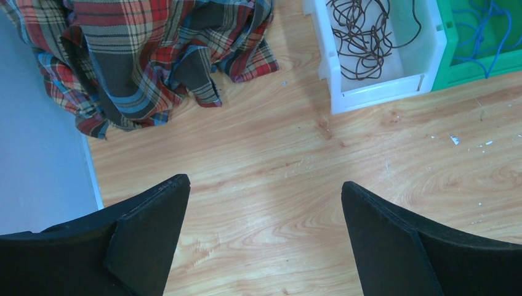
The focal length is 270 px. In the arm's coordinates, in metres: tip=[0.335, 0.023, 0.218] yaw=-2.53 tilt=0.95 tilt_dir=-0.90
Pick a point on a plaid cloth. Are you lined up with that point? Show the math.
Plaid cloth: pixel (127, 52)
Where the gripper would land, going straight down: (278, 176)
Error right in the image ~ -0.130 m
Error up in the image ~ 0.108 m
Image right, in the arm's axes = (cos(yaw), sin(yaw)) = (cos(-2.53), sin(-2.53)) = (-0.819, -0.574)
Image up, in the arm's axes = (-sin(yaw), cos(yaw)) = (0.574, -0.819)
Move = error right * image right + error up * image up = -0.130 * (-0.819, -0.574) + 0.108 * (0.574, -0.819) = (0.168, -0.014) m
Target = tip + move = (0.335, 0.023) + (0.168, -0.014) = (0.503, 0.009) m
Distance to move = sqrt(0.168**2 + (-0.014)**2) = 0.169 m
Lined up (within 0.02 m)? 0.169 >= 0.02, so no
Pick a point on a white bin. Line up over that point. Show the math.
White bin: pixel (412, 64)
Where the gripper would land, going straight down: (278, 176)
Error right in the image ~ 0.161 m
Error up in the image ~ 0.139 m
Image right, in the arm's axes = (cos(yaw), sin(yaw)) = (cos(-2.53), sin(-2.53)) = (-0.819, -0.574)
Image up, in the arm's axes = (-sin(yaw), cos(yaw)) = (0.574, -0.819)
Move = error right * image right + error up * image up = 0.161 * (-0.819, -0.574) + 0.139 * (0.574, -0.819) = (-0.052, -0.206) m
Target = tip + move = (0.335, 0.023) + (-0.052, -0.206) = (0.283, -0.183) m
Distance to move = sqrt((-0.052)**2 + (-0.206)**2) = 0.212 m
Lined up before moving (within 0.02 m)? 0.212 >= 0.02, so no
